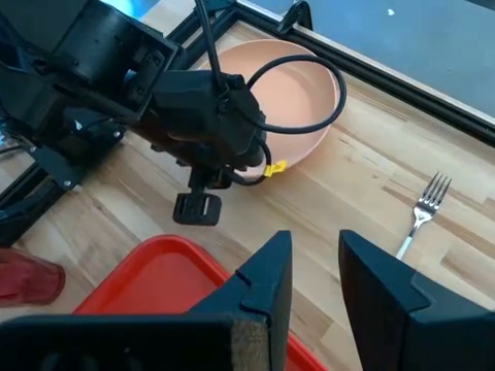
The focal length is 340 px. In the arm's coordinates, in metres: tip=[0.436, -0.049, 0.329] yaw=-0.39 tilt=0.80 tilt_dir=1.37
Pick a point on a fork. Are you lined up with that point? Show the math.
Fork: at (428, 204)
Spot straight below the gripper: (347, 312)
Offset right in the picture ≈ 0.116 m
Offset up in the picture ≈ 0.133 m
Picture right, in the arm's axes = (cos(yaw), sin(yaw)) = (cos(-0.39), sin(-0.39)) = (0.925, -0.380)
Picture up, in the arm's axes = (-sin(yaw), cos(yaw)) = (0.380, 0.925)
Move = offset right × picture right + offset up × picture up = 0.116 × (0.925, -0.380) + 0.133 × (0.380, 0.925) = (0.158, 0.079) m
Goal = tip + move = (0.436, -0.049) + (0.158, 0.079) = (0.594, 0.030) m
Length of the move = √(0.158² + 0.079²) = 0.177 m
Lined up (within 0.02 m)? 0.177 ≥ 0.02, so no
